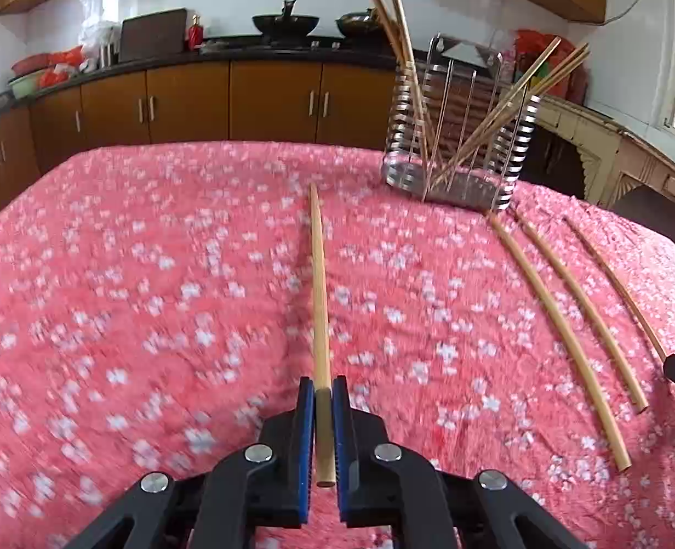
[request] How far is the spot at (x=565, y=480) located from the red floral tablecloth at (x=107, y=303)?
[reply] Around 0.255 meters.
[request] How far do you reckon the long chopstick at (x=319, y=297) is from the spot at (x=309, y=242)?
[reply] Around 0.071 meters.
[request] Find the depth of the red floral tablecloth at (x=107, y=303).
[reply] Around 0.160 meters.
[request] Give me the range from the camera to the long chopstick at (x=319, y=297).
[reply] Around 0.168 meters.
[request] Based on this photo, what's the distance between the spot at (x=601, y=412) and the spot at (x=543, y=255)?
[reply] Around 0.171 meters.
[request] From this vantage point, how far off is the spot at (x=275, y=531)?
[reply] Around 0.088 meters.
